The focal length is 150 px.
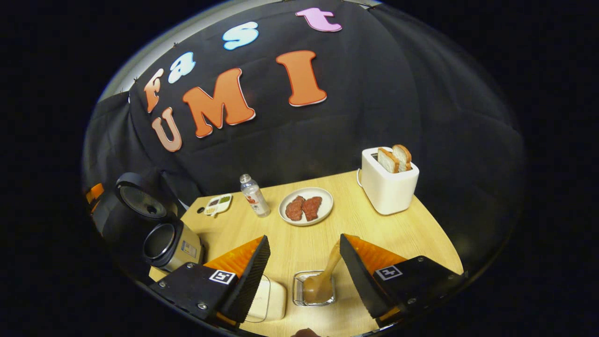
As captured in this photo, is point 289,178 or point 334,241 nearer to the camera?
point 334,241

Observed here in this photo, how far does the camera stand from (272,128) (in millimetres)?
649

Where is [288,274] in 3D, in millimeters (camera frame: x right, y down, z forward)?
(-35, 312, 313)

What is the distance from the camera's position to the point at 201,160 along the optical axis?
74.3cm

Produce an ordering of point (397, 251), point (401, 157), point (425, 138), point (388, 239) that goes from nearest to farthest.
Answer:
point (397, 251), point (388, 239), point (401, 157), point (425, 138)

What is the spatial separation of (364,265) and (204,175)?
973 millimetres

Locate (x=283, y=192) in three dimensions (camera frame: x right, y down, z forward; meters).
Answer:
(-0.083, 0.112, 0.700)

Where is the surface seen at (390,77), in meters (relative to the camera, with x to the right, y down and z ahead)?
(0.423, -0.498, 0.475)

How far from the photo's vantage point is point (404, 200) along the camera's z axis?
0.367 metres

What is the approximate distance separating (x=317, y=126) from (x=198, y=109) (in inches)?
24.38

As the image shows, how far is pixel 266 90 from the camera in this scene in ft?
1.816

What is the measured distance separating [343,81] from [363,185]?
50.3 cm

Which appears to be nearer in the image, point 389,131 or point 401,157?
point 401,157

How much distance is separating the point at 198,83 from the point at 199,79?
2.4 cm

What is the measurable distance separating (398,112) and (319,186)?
57.5cm

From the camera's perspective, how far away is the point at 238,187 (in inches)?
33.22

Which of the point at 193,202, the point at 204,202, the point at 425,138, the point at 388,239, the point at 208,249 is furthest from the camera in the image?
the point at 193,202

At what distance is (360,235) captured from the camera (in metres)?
0.376

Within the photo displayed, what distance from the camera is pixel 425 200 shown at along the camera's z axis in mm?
726

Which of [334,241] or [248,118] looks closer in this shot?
[334,241]

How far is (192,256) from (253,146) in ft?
1.987

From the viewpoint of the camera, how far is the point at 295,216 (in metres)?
0.513

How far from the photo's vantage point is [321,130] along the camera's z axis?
0.651 metres
